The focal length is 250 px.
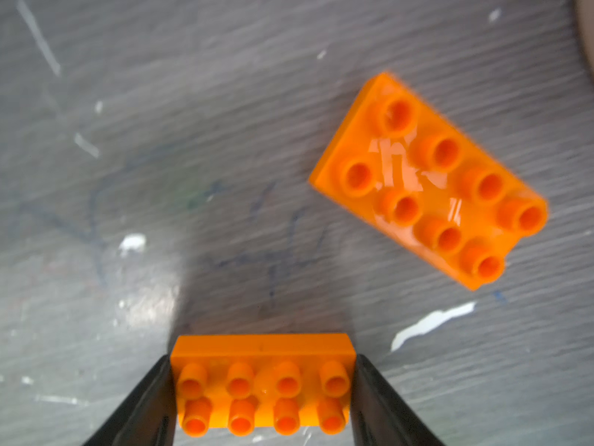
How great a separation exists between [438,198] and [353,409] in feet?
0.235

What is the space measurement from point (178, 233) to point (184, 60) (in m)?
0.045

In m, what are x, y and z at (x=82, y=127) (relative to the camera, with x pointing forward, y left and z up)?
(0.064, 0.060, 0.025)

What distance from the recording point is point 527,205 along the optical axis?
0.234 feet

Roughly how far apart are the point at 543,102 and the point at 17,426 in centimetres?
21.2

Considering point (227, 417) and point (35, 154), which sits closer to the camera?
point (35, 154)

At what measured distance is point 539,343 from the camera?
0.336ft

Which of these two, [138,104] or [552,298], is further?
[552,298]

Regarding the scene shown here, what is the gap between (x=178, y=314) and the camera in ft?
0.273

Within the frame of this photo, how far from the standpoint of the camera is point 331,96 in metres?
0.070

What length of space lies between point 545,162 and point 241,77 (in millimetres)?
91

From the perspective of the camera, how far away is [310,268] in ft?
0.274

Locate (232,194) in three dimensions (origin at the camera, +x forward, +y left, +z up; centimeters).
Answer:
(7.4, 2.0, 0.8)

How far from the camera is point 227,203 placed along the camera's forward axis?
0.074 m

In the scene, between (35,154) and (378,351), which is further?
(378,351)

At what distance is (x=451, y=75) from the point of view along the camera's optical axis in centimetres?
7.2

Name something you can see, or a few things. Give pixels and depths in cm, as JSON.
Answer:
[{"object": "orange brick", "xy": [263, 347], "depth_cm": 8.4}]

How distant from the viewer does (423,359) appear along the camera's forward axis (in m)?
0.099
